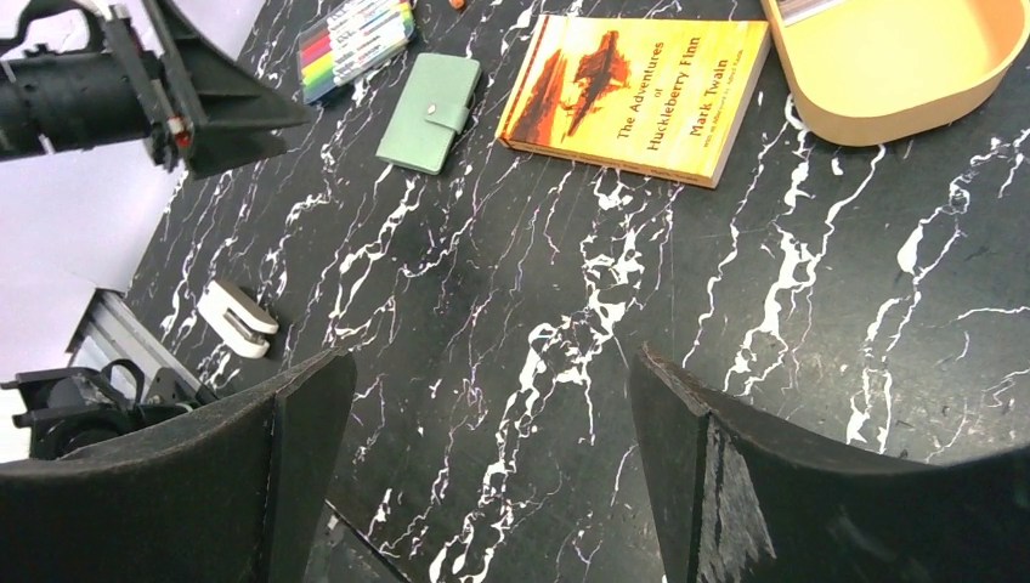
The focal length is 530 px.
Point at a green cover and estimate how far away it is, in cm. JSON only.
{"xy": [430, 114], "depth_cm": 46.2}
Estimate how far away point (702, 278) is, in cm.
33.7
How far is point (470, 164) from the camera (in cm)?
45.0
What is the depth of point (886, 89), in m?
0.30
